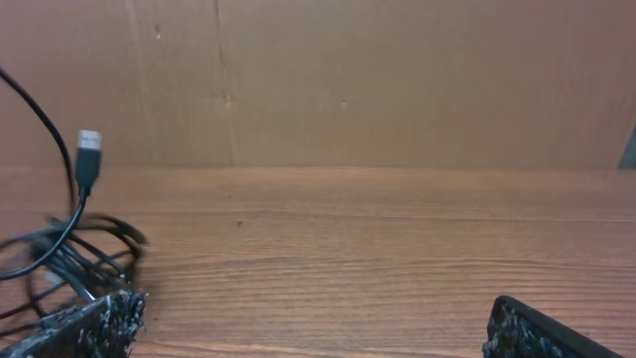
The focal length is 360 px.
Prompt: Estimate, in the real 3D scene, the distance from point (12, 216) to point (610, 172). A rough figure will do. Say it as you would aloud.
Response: ninety-three centimetres

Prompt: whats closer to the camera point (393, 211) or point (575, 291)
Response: point (575, 291)

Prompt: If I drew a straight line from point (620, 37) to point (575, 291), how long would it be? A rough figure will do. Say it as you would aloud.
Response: forty-one centimetres

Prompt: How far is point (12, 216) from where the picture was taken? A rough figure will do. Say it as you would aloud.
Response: fifty centimetres

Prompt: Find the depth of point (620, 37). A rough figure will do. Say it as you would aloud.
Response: fifty-three centimetres

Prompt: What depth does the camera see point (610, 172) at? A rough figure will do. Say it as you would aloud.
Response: sixty centimetres

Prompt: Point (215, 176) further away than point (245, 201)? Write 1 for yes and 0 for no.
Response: 1

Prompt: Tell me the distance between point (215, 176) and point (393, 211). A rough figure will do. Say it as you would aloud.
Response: thirty centimetres

